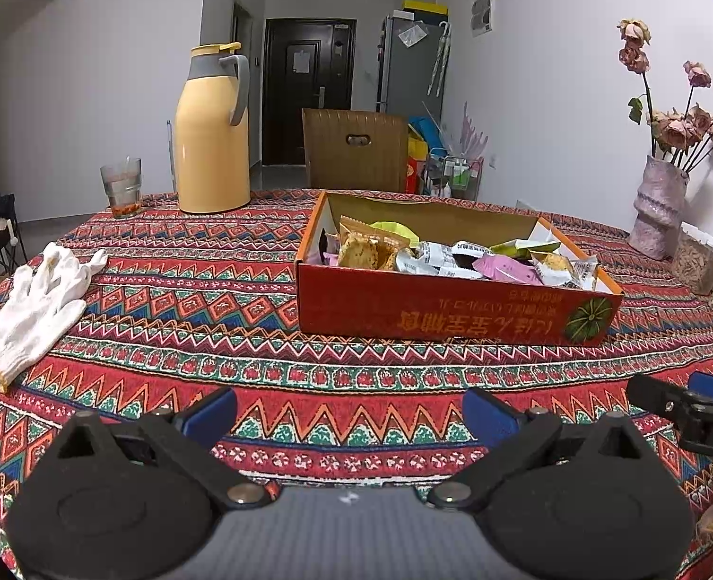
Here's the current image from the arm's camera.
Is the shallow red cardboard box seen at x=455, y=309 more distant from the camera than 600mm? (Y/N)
N
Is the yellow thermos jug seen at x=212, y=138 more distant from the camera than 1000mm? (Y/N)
N
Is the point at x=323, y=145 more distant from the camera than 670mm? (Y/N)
Y
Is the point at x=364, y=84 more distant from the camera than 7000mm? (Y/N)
N
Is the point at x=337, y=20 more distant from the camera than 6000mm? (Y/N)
N
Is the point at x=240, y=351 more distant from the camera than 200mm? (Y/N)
Y
